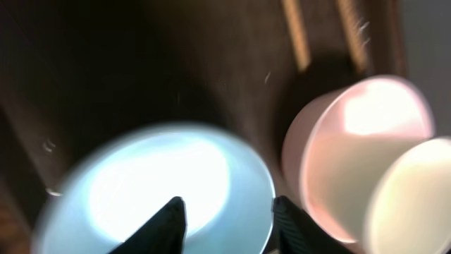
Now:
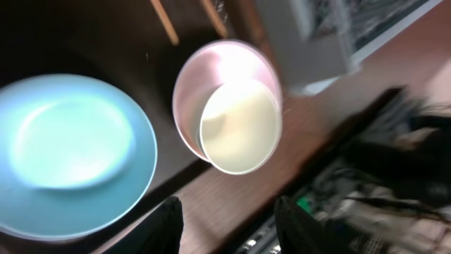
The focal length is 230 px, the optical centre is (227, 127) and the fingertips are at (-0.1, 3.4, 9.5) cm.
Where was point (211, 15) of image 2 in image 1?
[348, 38]
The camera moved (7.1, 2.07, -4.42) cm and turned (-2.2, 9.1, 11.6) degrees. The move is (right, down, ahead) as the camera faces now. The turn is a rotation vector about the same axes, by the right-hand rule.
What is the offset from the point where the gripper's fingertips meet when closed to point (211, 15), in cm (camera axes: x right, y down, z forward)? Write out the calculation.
In image 1: (348, 38)
Lens distortion: small
Without the rotation = (348, 38) rotated by (2.2, -9.1, -11.6) degrees = (287, 15)
Shift in x = 287 - 211 = 76 px
Pixels from centre = 287 - 227 = 60 px
Depth = (focal length * move right - pixels from centre * move ahead) / shift = (230 * 7.1 - 60 * (-4.42)) / 76 = (1633 - (-265.2)) / 76 = 1898.2 / 76 = 25.0 cm
Right of the camera = (x - centre x) * depth / focal length = (211 - 227) * 25.0 / 230 = -1.7 cm
Down from the camera = (y - centre y) * depth / focal length = (15 - 127) * 25.0 / 230 = -12.2 cm
Offset = (right, down, depth) - fingertips = (-1.7, -12.2, 25.0) - (-0.1, 3.4, 9.5) = (-1.6, -15.6, 15.5) cm
Is that point where the fingertips would close? no
